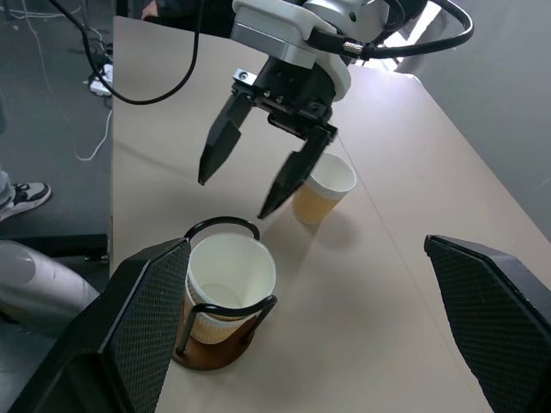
Between the spot at pixel 355,226 and the loose cup at pixel 324,188, what's closest to the camera? Use a full sentence.
=> Between the spot at pixel 355,226 and the loose cup at pixel 324,188, the one more in the foreground is the loose cup at pixel 324,188.
What's farther from the viewpoint: the spot at pixel 259,33 or the spot at pixel 130,194? Use a full sentence.
=> Comparing the spot at pixel 130,194 and the spot at pixel 259,33, the more distant object is the spot at pixel 130,194.
Please report how much more distance separates the camera from the spot at pixel 287,26 than from the spot at pixel 127,290. Use centimeters. Use a full sentence.
=> Depth-wise, the spot at pixel 287,26 exceeds the spot at pixel 127,290 by 11.7 cm.
Compared with the spot at pixel 279,181, is the spot at pixel 126,161 farther from the camera? Return a boolean.
=> True
